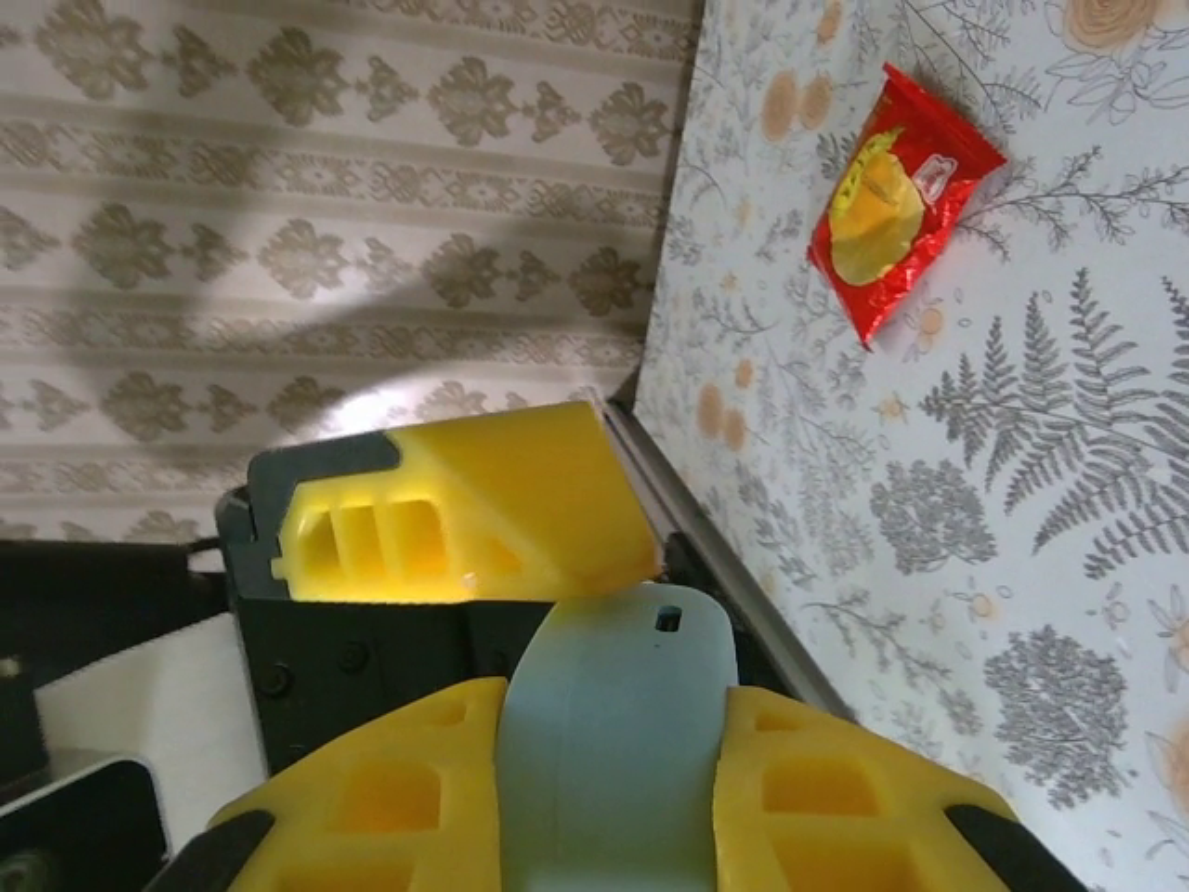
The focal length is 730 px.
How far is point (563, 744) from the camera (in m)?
0.080
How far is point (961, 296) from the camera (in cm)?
30.1
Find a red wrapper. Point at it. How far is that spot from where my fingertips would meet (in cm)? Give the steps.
Where the fingertips would meet: pixel (609, 721), depth ≈ 9.3 cm
Red wrapper: pixel (918, 162), depth ≈ 29.9 cm
Forward = object depth - fingertip depth = 29.9 - 9.3 = 20.6 cm
Right of the fingertips ≈ 13.1 cm
Down from the fingertips ≈ -15.3 cm
Straight-line distance = √(forward² + right² + down²) = √(20.6² + 13.1² + (-15.3)²) = 28.8 cm
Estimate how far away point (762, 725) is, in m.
0.079
